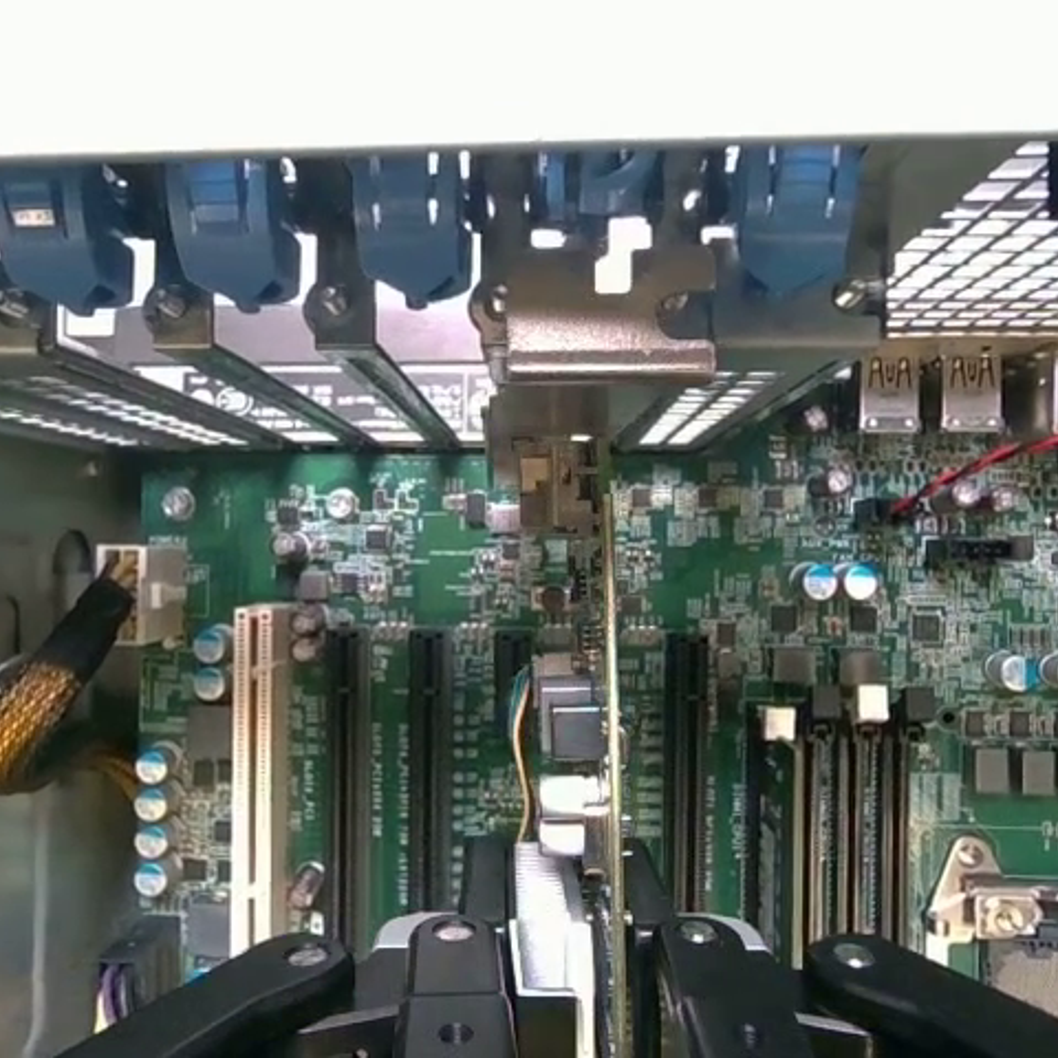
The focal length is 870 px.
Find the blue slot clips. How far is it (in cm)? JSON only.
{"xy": [230, 232], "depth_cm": 9.3}
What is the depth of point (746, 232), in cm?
9.2
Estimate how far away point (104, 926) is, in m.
0.211
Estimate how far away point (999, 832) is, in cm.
20.3
